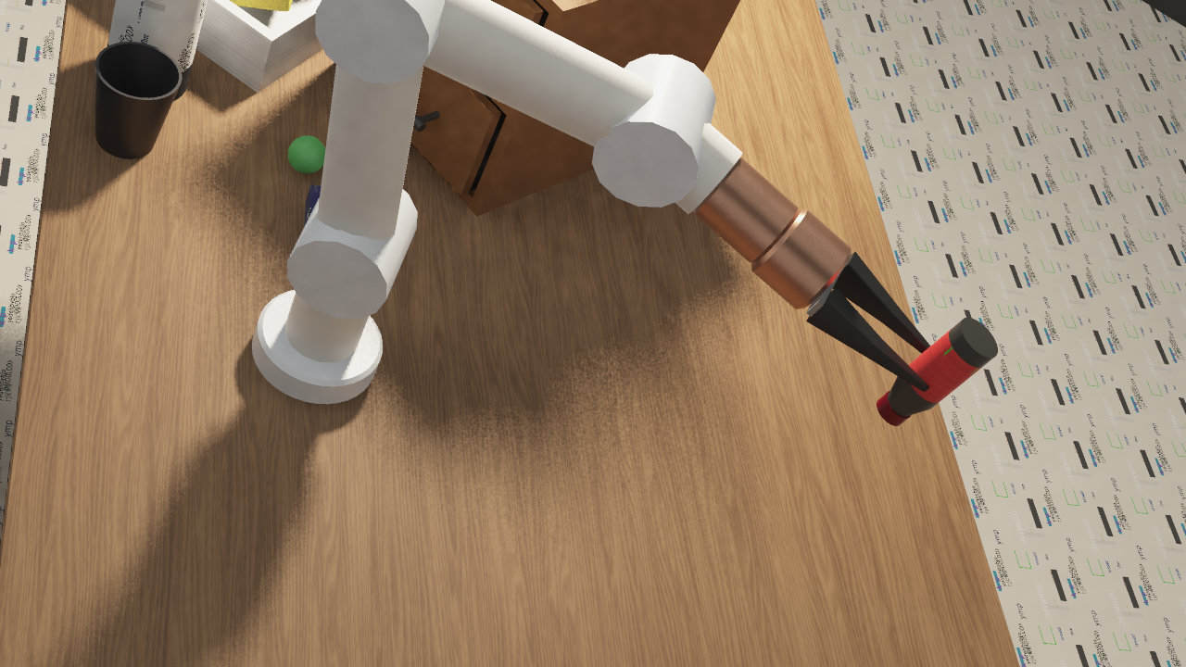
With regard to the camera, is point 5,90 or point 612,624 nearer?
point 612,624

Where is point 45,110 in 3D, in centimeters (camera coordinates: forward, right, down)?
(306.5, -96.3, -39.2)

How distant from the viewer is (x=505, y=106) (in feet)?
5.870

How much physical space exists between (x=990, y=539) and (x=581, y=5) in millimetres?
1791

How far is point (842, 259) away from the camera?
149.6 centimetres

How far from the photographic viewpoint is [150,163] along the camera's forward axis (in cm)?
177.1

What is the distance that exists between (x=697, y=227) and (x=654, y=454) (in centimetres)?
35.3

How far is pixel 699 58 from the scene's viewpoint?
197.3cm

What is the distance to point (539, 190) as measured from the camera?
1944 mm

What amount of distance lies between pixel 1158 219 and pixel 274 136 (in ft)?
8.984

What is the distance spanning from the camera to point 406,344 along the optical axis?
5.678ft

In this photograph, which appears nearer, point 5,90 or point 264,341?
point 264,341

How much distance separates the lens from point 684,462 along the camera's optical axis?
1755 mm

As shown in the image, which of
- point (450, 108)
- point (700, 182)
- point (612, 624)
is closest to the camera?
point (700, 182)

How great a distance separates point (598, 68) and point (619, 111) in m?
0.040

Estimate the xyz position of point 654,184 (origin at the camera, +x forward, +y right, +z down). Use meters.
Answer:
(1.491, 0.053, -0.127)

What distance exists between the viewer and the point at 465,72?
139.8 cm

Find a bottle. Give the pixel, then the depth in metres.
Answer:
(939,371), 1.506 metres

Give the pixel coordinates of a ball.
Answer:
(307, 154)
